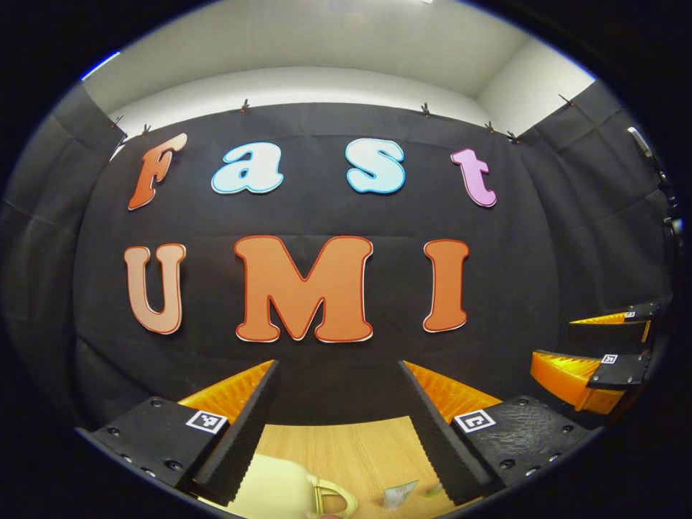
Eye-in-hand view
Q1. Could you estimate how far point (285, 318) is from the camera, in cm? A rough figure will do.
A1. 61 centimetres from the camera.

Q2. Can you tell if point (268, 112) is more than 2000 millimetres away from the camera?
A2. no

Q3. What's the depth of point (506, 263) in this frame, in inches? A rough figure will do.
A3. It's about 28 inches away.

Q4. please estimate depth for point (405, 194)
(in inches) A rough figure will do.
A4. I'd estimate 27 inches.

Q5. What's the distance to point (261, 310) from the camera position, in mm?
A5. About 605 millimetres from the camera.

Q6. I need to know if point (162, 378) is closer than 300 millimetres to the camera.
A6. no

